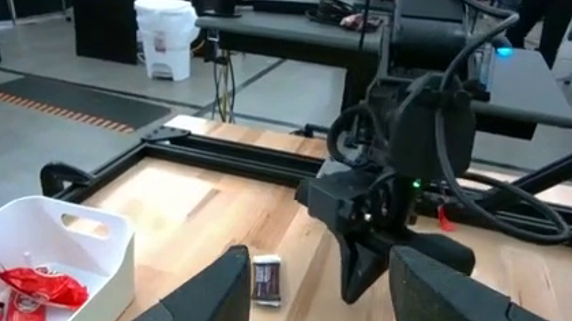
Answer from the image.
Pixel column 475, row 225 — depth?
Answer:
roughly 22.9 in
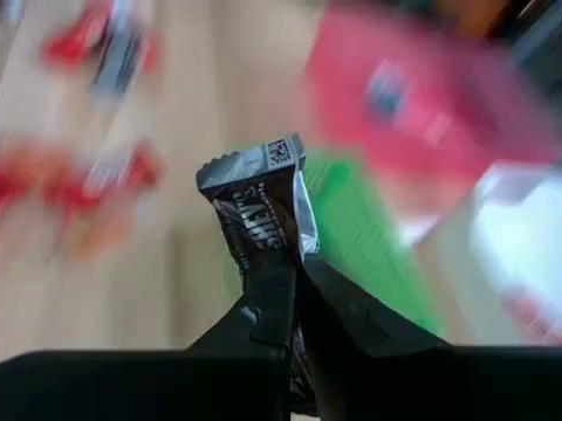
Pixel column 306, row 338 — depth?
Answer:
roughly 3.6 in
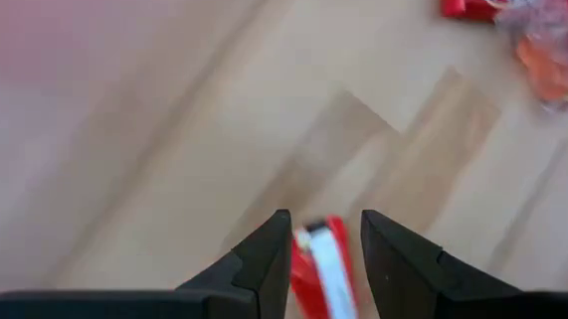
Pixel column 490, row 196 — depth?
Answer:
roughly 7.0 in
